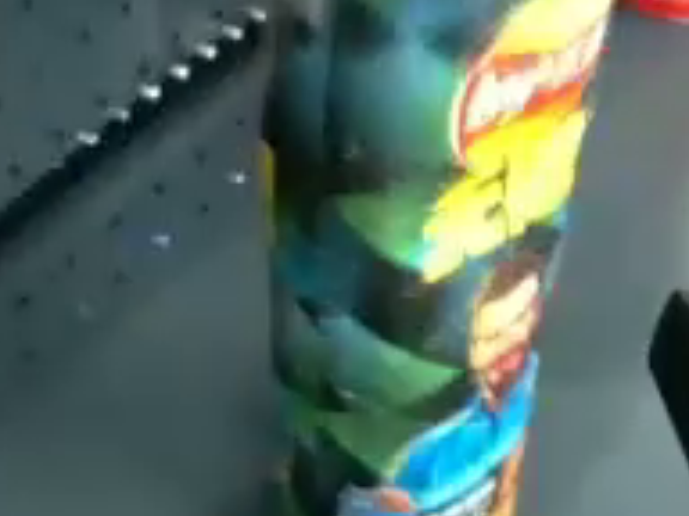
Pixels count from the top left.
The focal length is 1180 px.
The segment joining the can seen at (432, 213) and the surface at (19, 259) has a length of 15.5 cm.
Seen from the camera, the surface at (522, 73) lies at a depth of 21.0 cm.
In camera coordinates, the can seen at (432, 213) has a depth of 22.5 cm.
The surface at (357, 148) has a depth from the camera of 21.9 cm.
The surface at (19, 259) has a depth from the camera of 33.4 cm.
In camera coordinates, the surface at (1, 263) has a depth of 32.9 cm.
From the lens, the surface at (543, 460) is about 35.4 cm away.
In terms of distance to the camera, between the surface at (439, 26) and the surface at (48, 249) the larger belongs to the surface at (48, 249).
